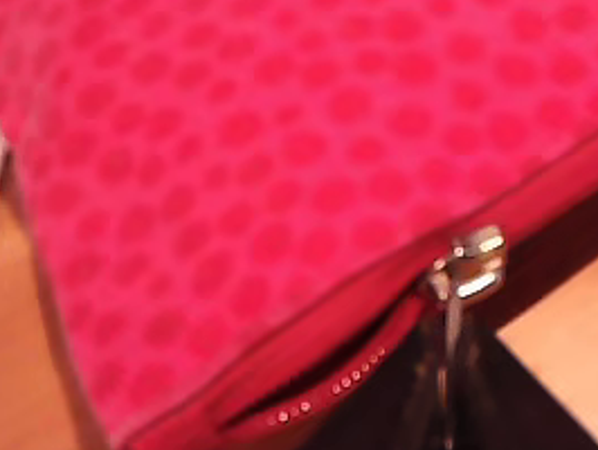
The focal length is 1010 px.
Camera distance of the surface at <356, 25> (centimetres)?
15.2 cm
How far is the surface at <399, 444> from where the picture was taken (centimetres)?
10.0 cm
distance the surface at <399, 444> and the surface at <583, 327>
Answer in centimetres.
10.3 cm
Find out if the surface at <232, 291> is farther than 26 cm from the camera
no
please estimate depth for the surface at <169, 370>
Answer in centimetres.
13.4 cm
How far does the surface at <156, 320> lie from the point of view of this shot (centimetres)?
13.9 cm
